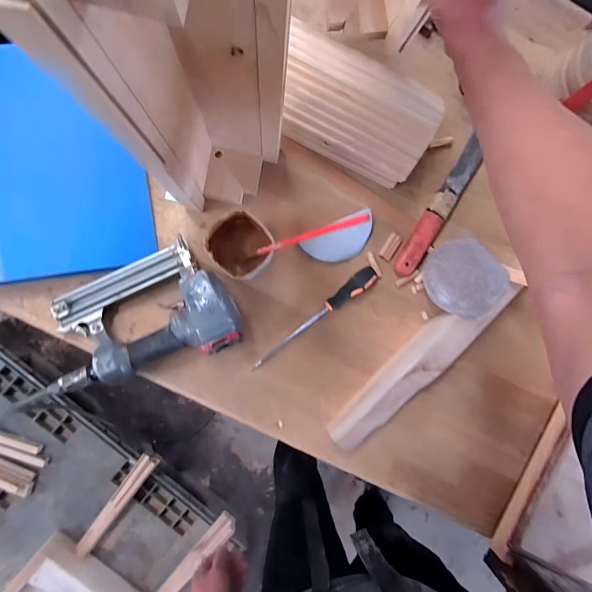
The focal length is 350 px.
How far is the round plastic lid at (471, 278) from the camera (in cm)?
52.4
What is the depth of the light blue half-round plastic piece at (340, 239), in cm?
52.3
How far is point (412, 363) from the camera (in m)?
0.492
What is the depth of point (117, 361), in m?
0.449
